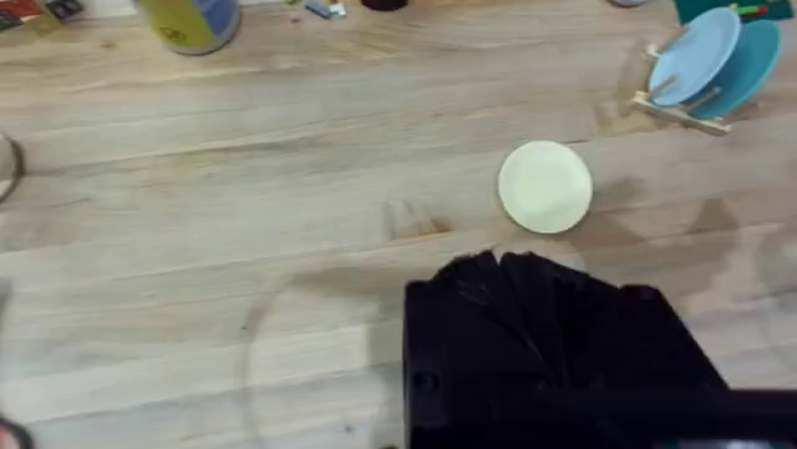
Operator: Hey, how wide's the plate located at x=543, y=176, in millimeters? Format: JSON
Robot: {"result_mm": 113}
Operator: Can you tell how far the plate located at x=543, y=176 is from the camera, in millimeters? Format: JSON
Robot: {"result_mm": 558}
